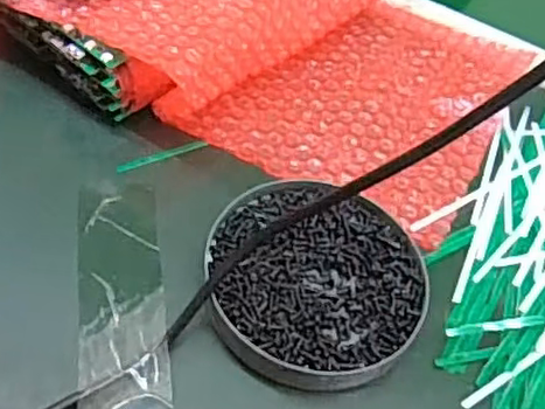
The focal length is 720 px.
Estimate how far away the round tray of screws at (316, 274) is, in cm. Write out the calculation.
Edge pixels: (205, 277), (428, 277)
True span ≈ 11.7 cm
Apparent span = 428 − 205 = 223 px
Depth = focal length × true span / apparent span = 720 × 11.7 / 223 = 37.8 cm
